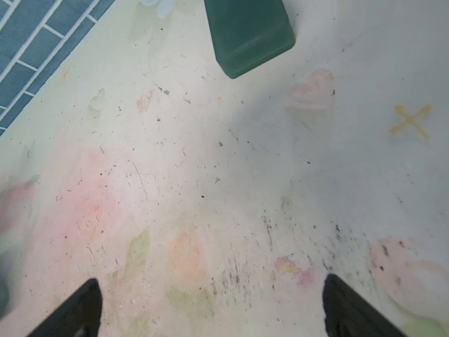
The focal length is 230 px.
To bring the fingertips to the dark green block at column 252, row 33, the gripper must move 4.0 cm right, 8.4 cm up and 16.2 cm forward.
